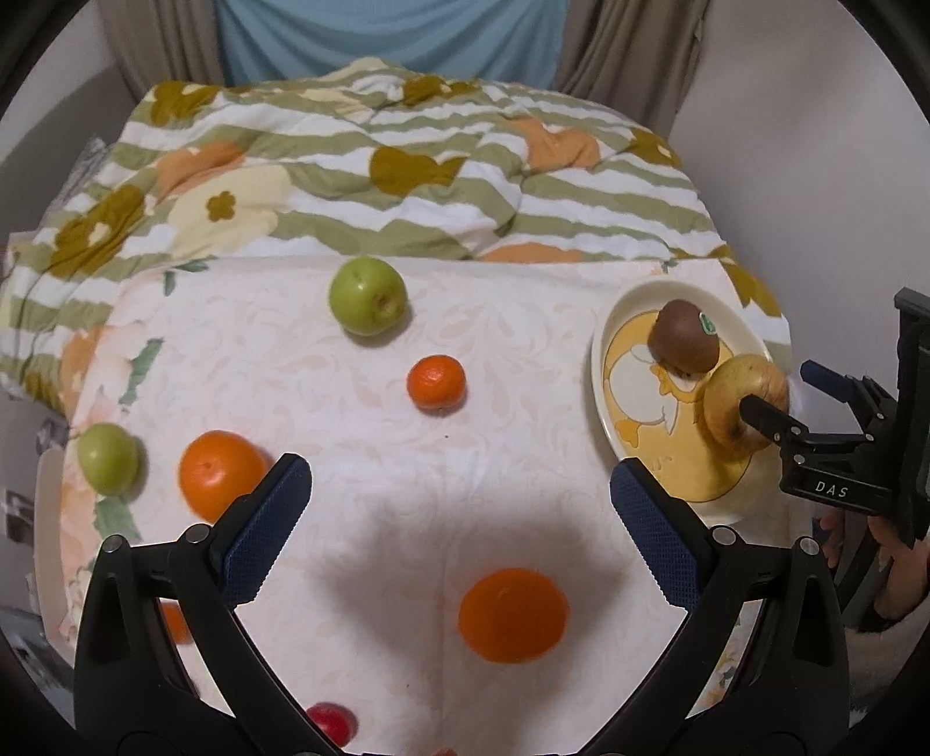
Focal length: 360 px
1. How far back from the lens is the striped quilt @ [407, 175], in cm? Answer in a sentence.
The range from the camera to the striped quilt @ [407, 175] is 57.0 centimetres.
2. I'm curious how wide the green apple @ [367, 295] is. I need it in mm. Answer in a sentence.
The true width of the green apple @ [367, 295] is 51 millimetres.
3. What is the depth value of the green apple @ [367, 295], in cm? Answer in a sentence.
The estimated depth of the green apple @ [367, 295] from the camera is 21.6 centimetres.
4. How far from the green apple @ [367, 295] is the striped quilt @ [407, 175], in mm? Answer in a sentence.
The distance from the striped quilt @ [407, 175] to the green apple @ [367, 295] is 454 millimetres.
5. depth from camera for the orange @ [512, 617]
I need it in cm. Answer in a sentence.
In this image, the depth of the orange @ [512, 617] is roughly 14.0 centimetres.
